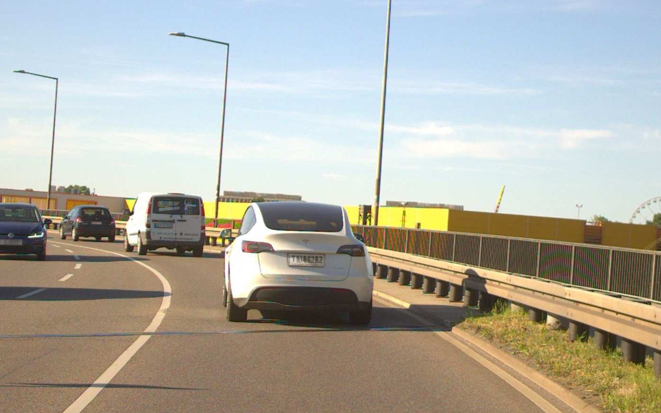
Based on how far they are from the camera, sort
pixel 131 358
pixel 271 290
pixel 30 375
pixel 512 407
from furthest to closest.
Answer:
pixel 271 290
pixel 131 358
pixel 30 375
pixel 512 407

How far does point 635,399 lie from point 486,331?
798 cm

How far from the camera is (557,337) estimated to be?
1729 centimetres

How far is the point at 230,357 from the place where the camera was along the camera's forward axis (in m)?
16.5

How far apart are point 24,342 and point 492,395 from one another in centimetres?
615

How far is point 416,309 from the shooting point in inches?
996

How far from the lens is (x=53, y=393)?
13173 mm

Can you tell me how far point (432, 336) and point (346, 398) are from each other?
6830mm

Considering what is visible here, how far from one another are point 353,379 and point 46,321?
22.8 ft

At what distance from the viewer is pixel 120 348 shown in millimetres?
17261

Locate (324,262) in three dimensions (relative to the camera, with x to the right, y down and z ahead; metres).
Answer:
(-0.08, 0.69, 20.29)

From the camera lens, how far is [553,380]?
1433cm

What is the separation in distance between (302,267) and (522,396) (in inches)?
277

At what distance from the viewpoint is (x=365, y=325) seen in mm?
21359

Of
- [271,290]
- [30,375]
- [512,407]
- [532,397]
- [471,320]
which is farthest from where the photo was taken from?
[471,320]

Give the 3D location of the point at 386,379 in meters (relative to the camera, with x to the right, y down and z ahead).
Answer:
(0.51, 1.57, 14.80)

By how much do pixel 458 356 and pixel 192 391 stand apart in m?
4.51

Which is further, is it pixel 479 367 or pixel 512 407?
pixel 479 367

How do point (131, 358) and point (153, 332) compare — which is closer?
point (131, 358)

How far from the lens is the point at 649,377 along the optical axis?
12.9 metres

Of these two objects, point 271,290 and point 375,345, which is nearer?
point 375,345

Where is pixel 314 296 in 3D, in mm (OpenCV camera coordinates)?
(-199, 1121, 20245)

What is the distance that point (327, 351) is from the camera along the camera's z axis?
17294 mm
